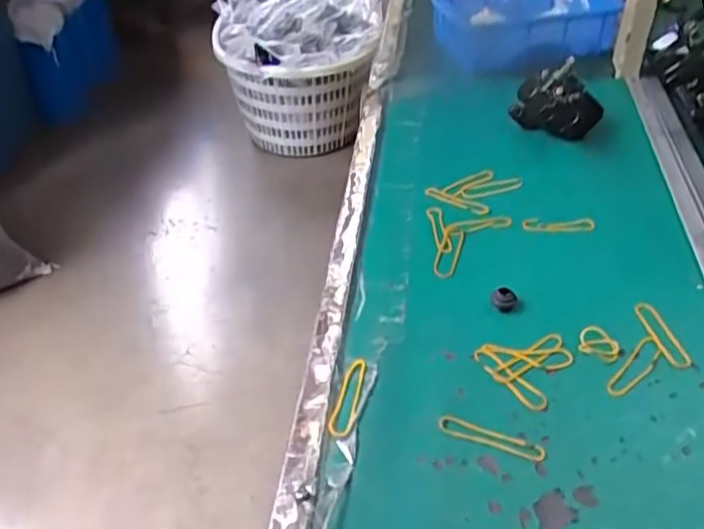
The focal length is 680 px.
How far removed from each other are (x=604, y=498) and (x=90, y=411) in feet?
3.900

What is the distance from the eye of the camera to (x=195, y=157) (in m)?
2.270

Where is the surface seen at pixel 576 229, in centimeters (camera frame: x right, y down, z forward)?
(19.0, -3.0, 57.2)

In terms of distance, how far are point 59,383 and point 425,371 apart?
120.5 cm

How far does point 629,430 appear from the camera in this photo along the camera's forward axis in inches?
16.18

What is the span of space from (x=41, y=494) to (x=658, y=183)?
1174 millimetres

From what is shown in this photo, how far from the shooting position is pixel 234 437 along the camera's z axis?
49.60 inches

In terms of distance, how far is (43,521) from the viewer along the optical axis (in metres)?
1.217

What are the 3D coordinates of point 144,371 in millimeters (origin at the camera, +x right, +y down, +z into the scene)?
(-431, 222, 1405)

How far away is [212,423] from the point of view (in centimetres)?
130.9

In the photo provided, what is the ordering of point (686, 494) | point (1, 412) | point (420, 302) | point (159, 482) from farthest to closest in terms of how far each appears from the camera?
point (1, 412)
point (159, 482)
point (420, 302)
point (686, 494)

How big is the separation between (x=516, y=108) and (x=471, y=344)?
0.328m

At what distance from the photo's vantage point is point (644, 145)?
0.682 meters

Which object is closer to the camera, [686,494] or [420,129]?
[686,494]

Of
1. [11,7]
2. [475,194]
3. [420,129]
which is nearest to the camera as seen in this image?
[475,194]

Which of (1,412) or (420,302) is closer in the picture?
(420,302)

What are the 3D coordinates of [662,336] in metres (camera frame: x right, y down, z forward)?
(0.214, 0.050, 0.465)

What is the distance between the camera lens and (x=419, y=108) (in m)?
0.715

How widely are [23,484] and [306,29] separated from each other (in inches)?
60.71

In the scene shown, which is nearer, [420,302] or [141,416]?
[420,302]

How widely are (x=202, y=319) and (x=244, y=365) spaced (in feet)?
0.748

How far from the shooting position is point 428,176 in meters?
0.628

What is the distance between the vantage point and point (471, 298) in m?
0.493
